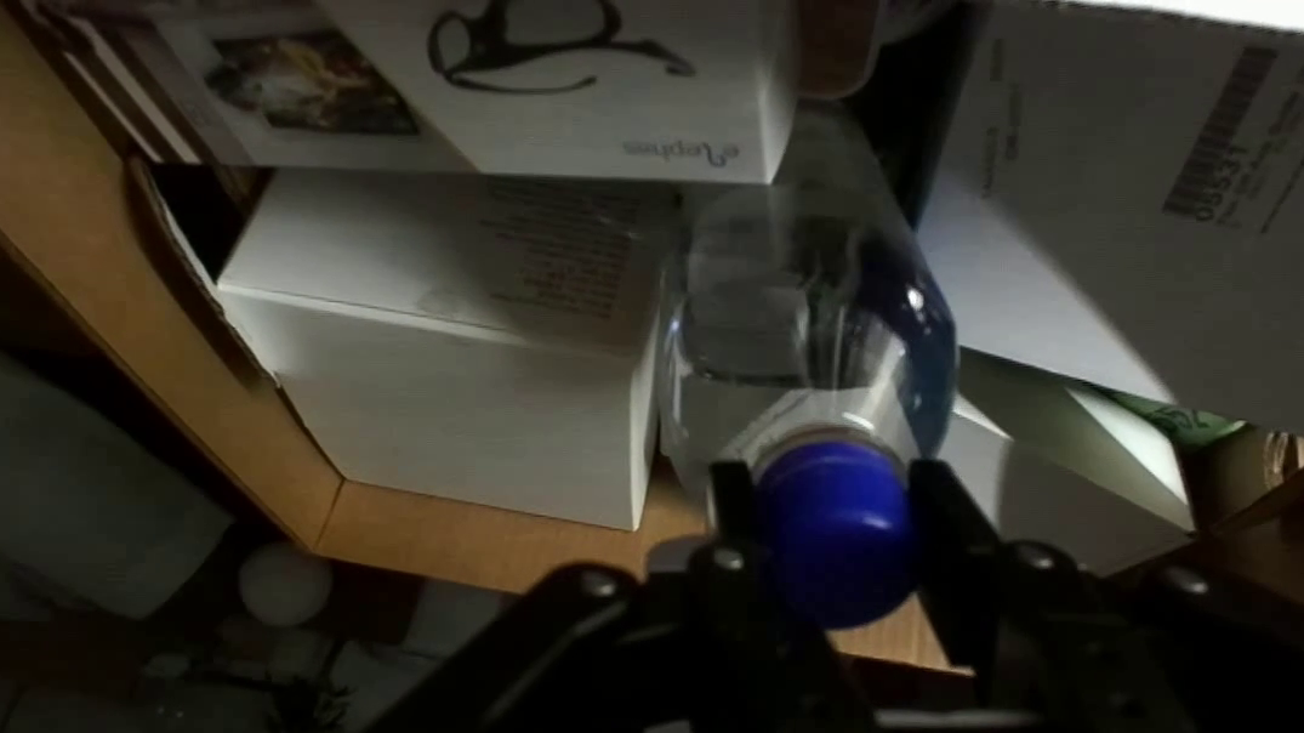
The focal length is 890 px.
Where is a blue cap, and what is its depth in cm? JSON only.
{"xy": [829, 489], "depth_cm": 15.0}
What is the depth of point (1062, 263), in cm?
24.0
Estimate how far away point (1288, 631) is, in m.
0.110
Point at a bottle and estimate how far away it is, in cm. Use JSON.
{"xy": [807, 359], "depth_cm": 18.1}
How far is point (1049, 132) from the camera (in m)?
0.223
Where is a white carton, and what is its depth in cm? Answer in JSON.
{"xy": [434, 299], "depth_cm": 29.1}
